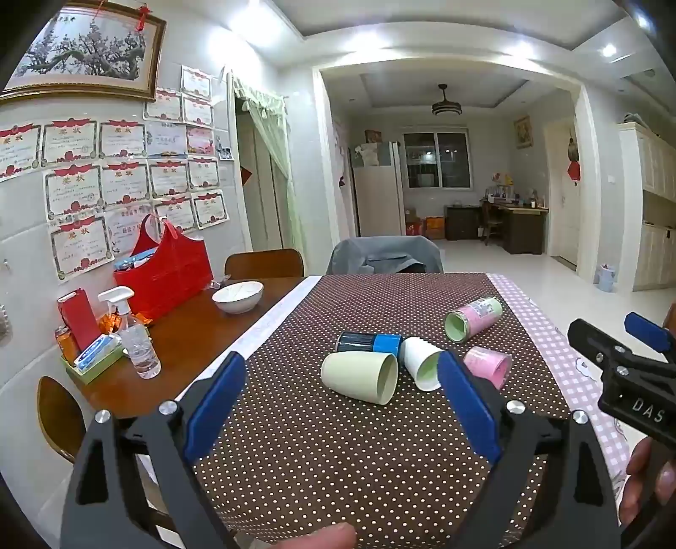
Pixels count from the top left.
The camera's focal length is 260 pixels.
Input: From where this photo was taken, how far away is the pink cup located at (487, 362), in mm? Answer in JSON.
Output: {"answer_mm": 335}
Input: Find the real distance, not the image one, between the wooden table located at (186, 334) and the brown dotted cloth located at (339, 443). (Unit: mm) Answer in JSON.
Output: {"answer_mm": 560}
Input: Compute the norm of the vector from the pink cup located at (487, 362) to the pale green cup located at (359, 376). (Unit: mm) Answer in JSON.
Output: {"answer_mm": 196}
